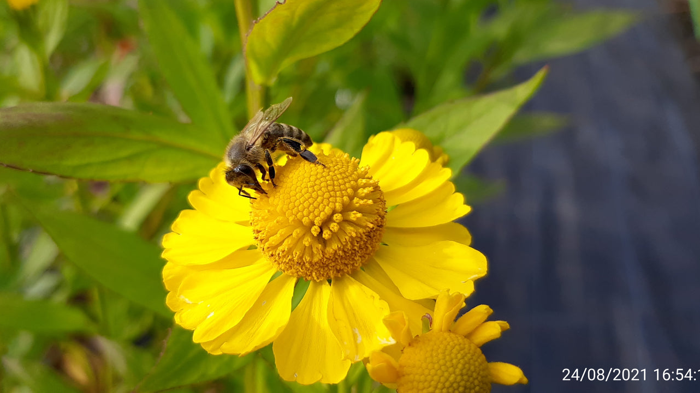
Distance between the point at (150,266) and the flower center dome located at (319,217) please
Tell me briefly.
About 35 millimetres.

Distance between the honey bee located at (262,148) and the green leaf located at (183,64) please
Tell me briefly.
About 22 millimetres.

Distance between the lance-shaped leaf located at (473,120) and the point at (0,308) please
Tell me briefly.
About 85 millimetres.

